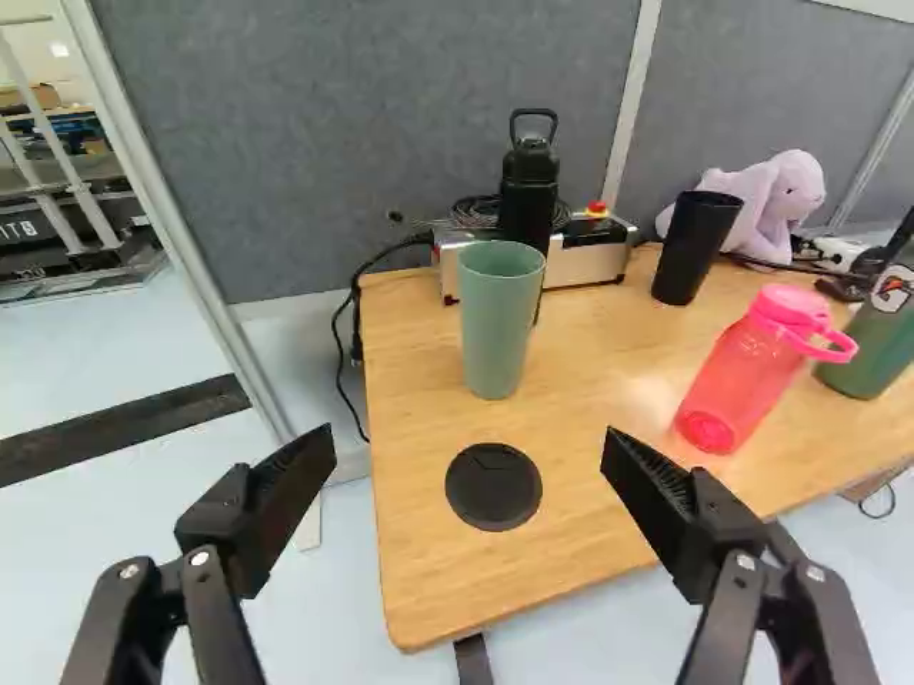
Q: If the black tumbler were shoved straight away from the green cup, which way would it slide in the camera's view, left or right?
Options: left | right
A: right
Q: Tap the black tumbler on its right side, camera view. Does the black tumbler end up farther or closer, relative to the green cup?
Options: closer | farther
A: closer
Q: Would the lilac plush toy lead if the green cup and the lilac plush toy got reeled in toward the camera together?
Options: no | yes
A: no
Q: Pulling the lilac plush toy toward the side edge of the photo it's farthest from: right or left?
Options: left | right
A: left
